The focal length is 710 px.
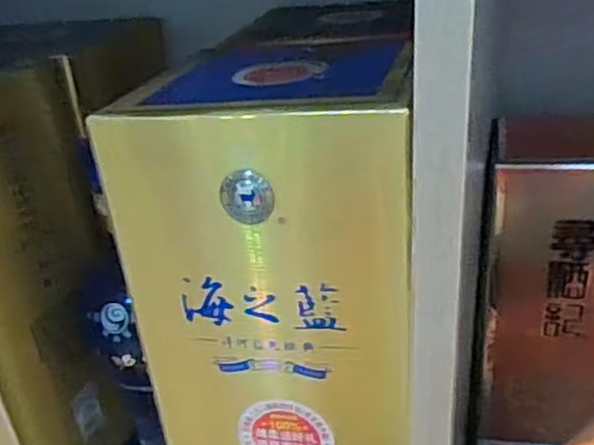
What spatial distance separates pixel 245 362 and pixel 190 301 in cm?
4.0

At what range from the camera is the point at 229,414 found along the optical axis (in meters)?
0.34

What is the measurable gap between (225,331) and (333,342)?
5.1 centimetres

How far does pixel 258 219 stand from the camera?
294 mm

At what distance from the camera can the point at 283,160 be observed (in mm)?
285

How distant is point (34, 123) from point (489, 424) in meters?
0.34

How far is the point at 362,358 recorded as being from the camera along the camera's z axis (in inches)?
12.34

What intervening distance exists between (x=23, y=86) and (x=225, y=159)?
0.19 m

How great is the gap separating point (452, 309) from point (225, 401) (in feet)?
0.46

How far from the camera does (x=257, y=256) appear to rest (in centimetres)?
30.3

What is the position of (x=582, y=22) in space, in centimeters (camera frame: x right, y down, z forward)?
(18.2, -12.5, 48.2)

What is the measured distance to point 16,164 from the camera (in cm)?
41.1

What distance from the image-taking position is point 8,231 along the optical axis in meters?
0.40

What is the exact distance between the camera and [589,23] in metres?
0.48

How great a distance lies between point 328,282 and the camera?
30.0 cm

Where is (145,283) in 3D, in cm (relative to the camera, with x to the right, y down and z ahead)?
(-7.0, 2.9, 32.4)

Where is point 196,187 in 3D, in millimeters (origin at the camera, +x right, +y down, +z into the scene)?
(-42, -13, 296)

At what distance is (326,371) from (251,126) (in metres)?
0.12
